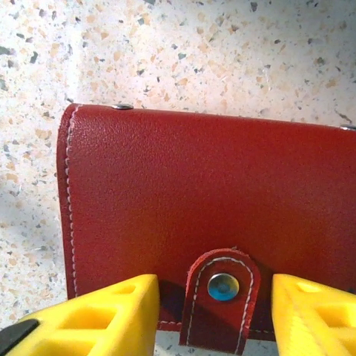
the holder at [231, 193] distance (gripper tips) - 3 centimeters
